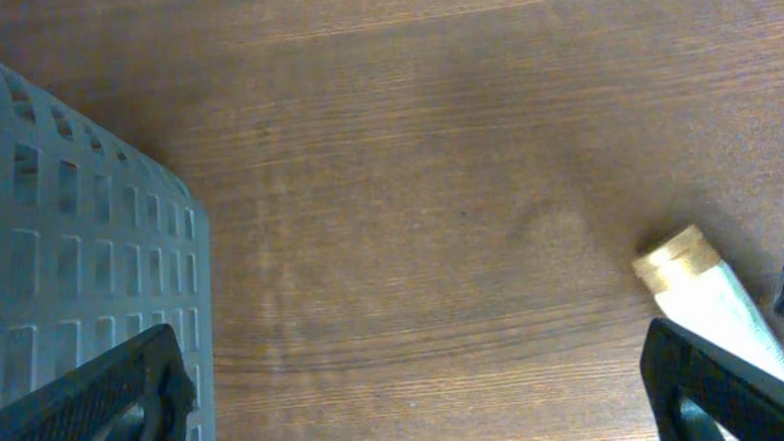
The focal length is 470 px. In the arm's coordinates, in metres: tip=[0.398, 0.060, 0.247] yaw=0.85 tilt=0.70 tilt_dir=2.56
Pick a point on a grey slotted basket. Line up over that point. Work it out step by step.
Grey slotted basket: pixel (82, 225)
Where the gripper would land: (454, 311)
Error right in the picture ~ -0.167 m
Error up in the picture ~ 0.041 m
Picture right, in the arm's axes = (cos(yaw), sin(yaw)) = (cos(0.85), sin(0.85)) = (0.660, 0.751)
Picture up, in the arm's axes = (-sin(yaw), cos(yaw)) = (-0.751, 0.660)
Move = error right * picture right + error up * picture up = -0.167 * (0.660, 0.751) + 0.041 * (-0.751, 0.660) = (-0.141, -0.098) m
Goal = tip + move = (0.398, 0.060) + (-0.141, -0.098) = (0.257, -0.038) m
Length of the move = sqrt((-0.141)**2 + (-0.098)**2) = 0.172 m
Lined up before the move (within 0.02 m)? 0.172 >= 0.02, so no
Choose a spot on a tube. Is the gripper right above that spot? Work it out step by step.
Tube: pixel (688, 275)
Where the gripper would land: (454, 311)
Error right in the picture ~ 0.150 m
Error up in the picture ~ 0.024 m
Picture right, in the arm's axes = (cos(yaw), sin(yaw)) = (cos(0.85), sin(0.85)) = (0.660, 0.751)
Picture up, in the arm's axes = (-sin(yaw), cos(yaw)) = (-0.751, 0.660)
Move = error right * picture right + error up * picture up = 0.150 * (0.660, 0.751) + 0.024 * (-0.751, 0.660) = (0.081, 0.128) m
Goal = tip + move = (0.398, 0.060) + (0.081, 0.128) = (0.479, 0.188) m
Length of the move = sqrt(0.081**2 + 0.128**2) = 0.151 m
Lined up (within 0.02 m)? 0.151 >= 0.02, so no
